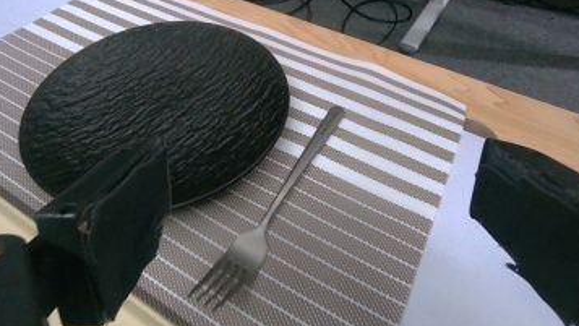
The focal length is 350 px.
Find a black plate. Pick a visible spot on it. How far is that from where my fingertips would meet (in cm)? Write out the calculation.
Where the fingertips would meet: at (312, 156), depth ~ 11.2 cm
Black plate: at (179, 83), depth ~ 31.5 cm
Forward = object depth - fingertip depth = 31.5 - 11.2 = 20.3 cm
Right of the fingertips ~ -10.3 cm
Down from the fingertips ~ -5.3 cm
Total distance = sqrt(forward**2 + right**2 + down**2) = sqrt(20.3**2 + (-10.3)**2 + (-5.3)**2) = 23.4 cm
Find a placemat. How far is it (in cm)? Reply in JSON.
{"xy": [349, 232], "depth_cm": 23.9}
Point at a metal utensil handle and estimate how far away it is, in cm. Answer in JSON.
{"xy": [334, 115], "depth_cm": 30.0}
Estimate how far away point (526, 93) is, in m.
1.200
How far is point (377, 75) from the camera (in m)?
0.344
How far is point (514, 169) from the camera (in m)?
0.077
